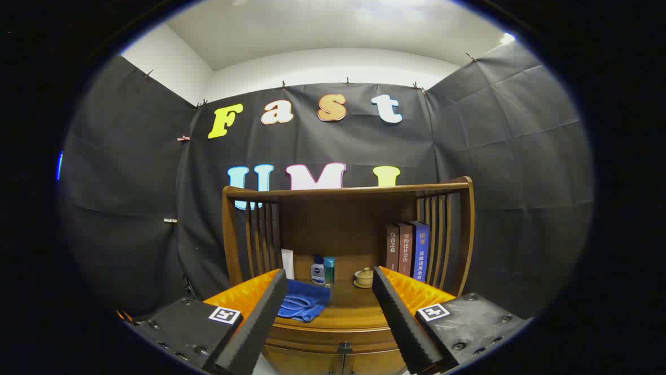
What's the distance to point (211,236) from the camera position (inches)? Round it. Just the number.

41

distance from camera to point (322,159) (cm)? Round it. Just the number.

112

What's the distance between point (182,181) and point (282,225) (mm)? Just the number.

1001

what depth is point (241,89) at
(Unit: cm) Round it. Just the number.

134

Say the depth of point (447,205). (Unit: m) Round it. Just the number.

0.43

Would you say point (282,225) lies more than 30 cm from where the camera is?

Yes

